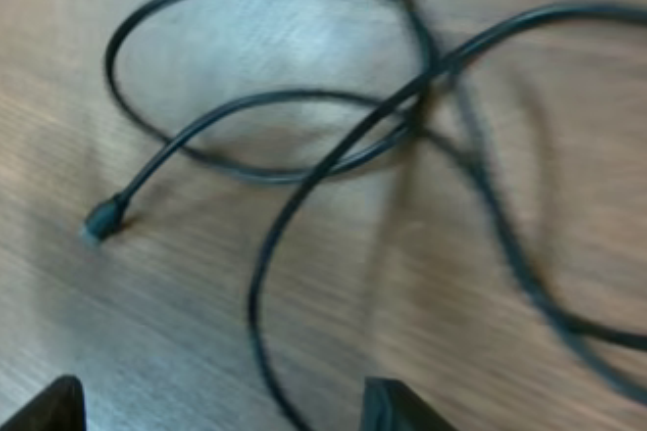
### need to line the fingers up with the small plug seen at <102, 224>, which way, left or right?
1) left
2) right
1)

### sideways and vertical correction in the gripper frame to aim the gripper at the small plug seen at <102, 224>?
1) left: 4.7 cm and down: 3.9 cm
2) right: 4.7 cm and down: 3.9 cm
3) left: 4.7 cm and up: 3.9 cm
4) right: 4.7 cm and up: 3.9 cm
1)

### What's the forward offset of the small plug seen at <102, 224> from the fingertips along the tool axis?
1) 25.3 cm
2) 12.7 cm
2)

